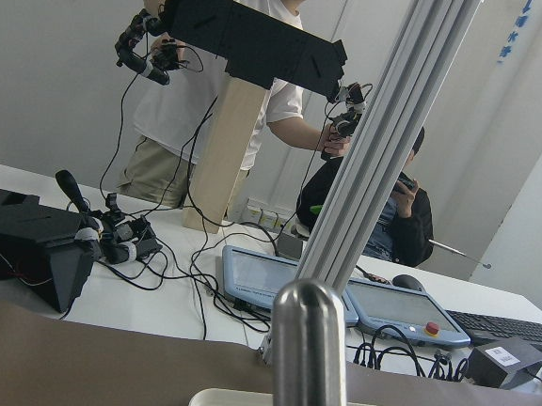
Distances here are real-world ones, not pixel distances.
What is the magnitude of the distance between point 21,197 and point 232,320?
1.371 ft

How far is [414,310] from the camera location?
108.1 cm

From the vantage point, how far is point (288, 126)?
4.887 ft

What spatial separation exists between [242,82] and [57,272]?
0.600 metres

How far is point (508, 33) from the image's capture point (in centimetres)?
227.3

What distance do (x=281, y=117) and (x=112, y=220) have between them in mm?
763

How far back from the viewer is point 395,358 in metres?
0.881

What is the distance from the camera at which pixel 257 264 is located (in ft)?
3.328

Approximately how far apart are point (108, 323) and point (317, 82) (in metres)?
0.700

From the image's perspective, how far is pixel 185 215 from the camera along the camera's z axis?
1.125 m

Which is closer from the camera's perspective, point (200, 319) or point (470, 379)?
point (200, 319)

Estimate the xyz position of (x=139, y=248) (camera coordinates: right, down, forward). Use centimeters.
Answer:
(-26.5, 9.2, 88.7)

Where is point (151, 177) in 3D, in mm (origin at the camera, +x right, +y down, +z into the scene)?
(-381, -83, 1413)

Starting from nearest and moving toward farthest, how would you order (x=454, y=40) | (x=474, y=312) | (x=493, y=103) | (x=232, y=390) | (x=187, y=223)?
1. (x=454, y=40)
2. (x=232, y=390)
3. (x=187, y=223)
4. (x=474, y=312)
5. (x=493, y=103)

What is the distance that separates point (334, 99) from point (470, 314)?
706 millimetres

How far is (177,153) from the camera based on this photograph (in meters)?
1.379

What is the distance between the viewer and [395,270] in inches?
55.59

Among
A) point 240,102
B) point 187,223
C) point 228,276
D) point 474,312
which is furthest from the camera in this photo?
point 474,312

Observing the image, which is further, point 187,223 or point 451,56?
point 187,223

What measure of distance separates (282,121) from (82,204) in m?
0.778

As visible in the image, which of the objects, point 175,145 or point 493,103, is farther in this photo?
point 493,103

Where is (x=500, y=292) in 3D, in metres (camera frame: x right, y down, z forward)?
(0.834, 0.327, 1.570)

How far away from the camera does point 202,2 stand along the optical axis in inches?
36.33
